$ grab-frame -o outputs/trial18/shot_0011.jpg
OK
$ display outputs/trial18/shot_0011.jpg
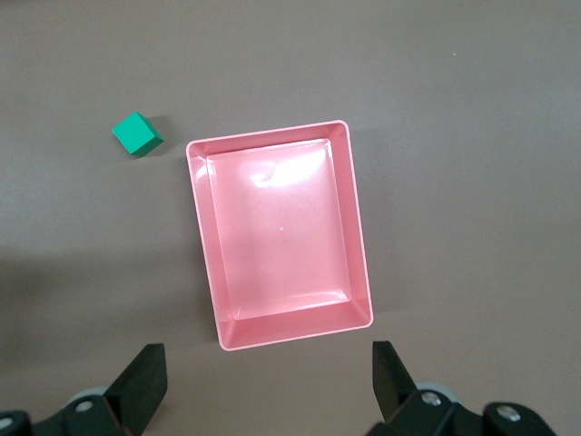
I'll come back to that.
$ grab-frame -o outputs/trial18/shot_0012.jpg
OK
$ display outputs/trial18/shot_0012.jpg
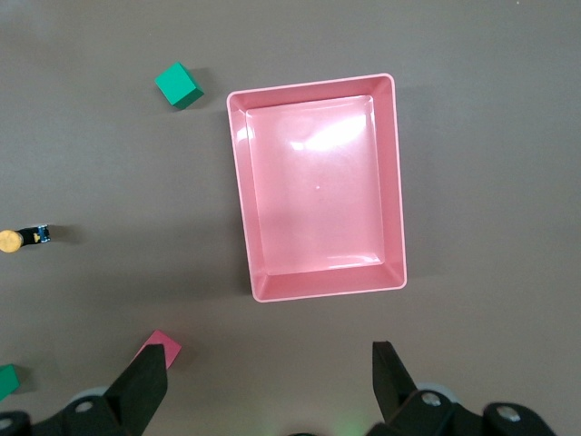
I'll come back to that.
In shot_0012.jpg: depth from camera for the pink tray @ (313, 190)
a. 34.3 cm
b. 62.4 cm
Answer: b
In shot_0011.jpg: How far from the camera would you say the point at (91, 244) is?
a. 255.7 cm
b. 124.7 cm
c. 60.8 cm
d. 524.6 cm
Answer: c
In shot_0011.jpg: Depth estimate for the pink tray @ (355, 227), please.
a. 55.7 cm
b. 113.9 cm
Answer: a
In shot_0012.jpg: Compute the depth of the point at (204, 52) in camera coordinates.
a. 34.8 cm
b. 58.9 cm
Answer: b
